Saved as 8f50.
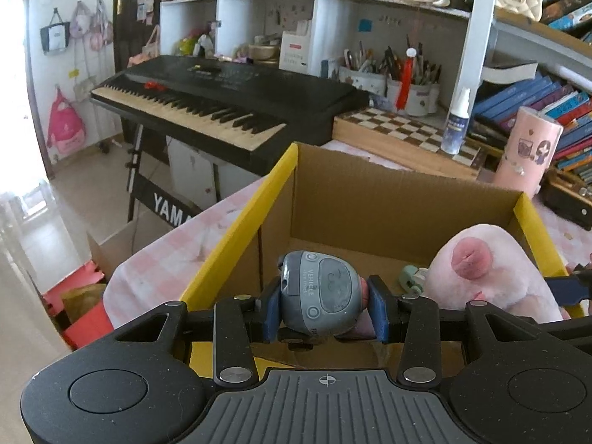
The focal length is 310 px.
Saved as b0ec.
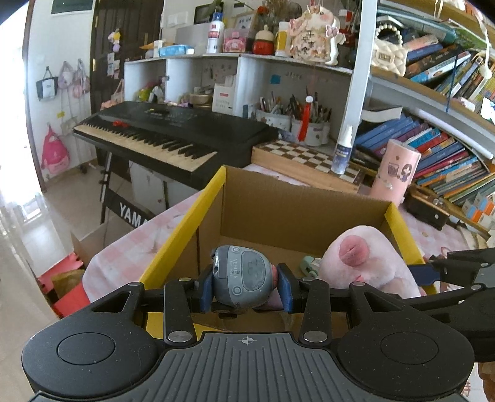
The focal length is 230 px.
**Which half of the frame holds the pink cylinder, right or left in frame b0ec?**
right

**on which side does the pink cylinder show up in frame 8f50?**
right

